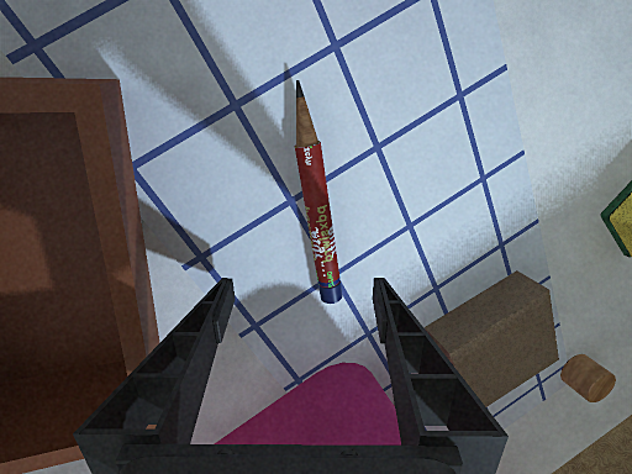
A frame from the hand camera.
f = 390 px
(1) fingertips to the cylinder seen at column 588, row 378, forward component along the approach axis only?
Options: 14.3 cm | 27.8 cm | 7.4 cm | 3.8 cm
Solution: 7.4 cm
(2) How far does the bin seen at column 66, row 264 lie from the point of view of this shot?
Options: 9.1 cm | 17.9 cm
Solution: 17.9 cm
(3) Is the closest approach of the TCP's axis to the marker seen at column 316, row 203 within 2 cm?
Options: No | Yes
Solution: No
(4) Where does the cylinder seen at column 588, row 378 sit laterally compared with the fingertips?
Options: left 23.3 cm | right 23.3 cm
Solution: right 23.3 cm
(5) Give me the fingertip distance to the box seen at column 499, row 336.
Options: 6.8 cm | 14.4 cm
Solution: 14.4 cm
